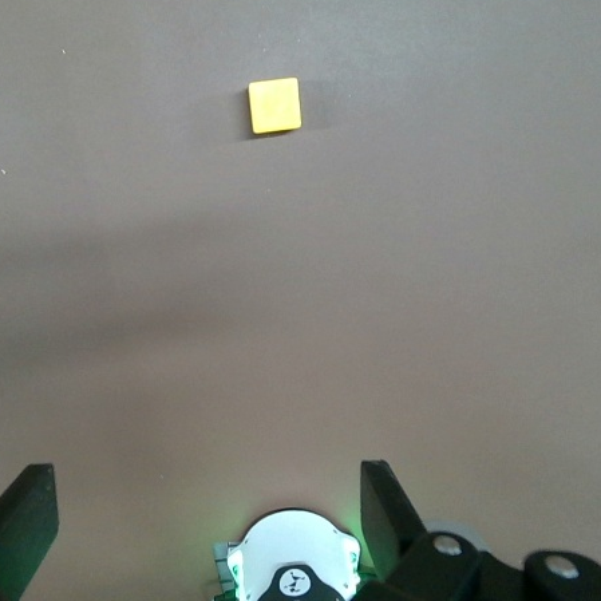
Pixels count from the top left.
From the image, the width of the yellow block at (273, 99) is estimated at five centimetres.
